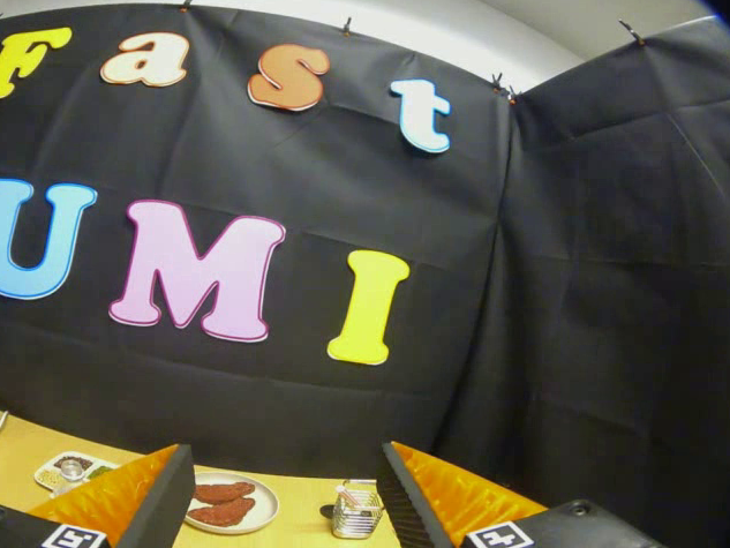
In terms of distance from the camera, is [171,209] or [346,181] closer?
[171,209]

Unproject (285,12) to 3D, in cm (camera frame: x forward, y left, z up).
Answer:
(88.9, 18.8, 94.7)

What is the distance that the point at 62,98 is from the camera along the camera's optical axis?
2.080 feet

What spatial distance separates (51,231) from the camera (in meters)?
0.62

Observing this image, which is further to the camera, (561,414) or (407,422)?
(407,422)

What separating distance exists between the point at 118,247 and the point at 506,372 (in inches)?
40.21

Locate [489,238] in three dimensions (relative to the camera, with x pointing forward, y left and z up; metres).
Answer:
(1.040, -0.359, 0.118)

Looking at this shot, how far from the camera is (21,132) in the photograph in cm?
58.9

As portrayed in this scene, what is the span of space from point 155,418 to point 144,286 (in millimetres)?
342

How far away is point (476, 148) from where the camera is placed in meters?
1.05

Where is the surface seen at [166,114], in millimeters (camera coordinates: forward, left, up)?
(738, 448, 450)

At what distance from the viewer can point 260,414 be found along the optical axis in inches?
30.41

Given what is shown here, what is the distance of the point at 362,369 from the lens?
873mm

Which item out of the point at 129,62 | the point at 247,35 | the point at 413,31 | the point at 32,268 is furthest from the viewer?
the point at 413,31

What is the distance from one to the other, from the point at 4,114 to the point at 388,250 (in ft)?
3.73

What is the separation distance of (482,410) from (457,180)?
2.349 feet

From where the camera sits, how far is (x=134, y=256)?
2.284 feet

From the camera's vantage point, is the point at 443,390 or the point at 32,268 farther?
the point at 443,390

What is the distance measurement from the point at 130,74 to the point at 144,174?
0.36 m

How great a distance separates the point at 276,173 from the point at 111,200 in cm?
38.5

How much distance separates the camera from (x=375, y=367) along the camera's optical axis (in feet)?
2.90

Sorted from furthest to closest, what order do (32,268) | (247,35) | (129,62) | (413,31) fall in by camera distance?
(413,31)
(247,35)
(129,62)
(32,268)

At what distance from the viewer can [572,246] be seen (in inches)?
33.93
